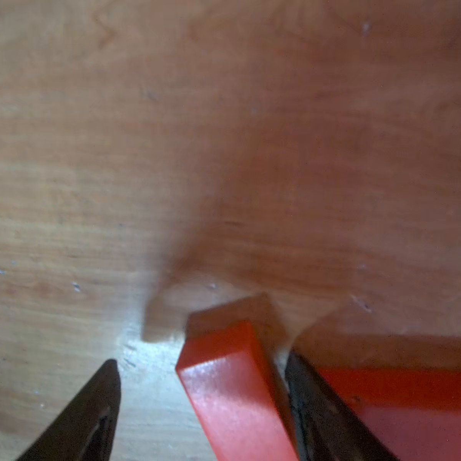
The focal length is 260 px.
**In the wrist view, how should the gripper be shifted to sit in line with the orange block @ 223,370?**
1 cm right / 1 cm up

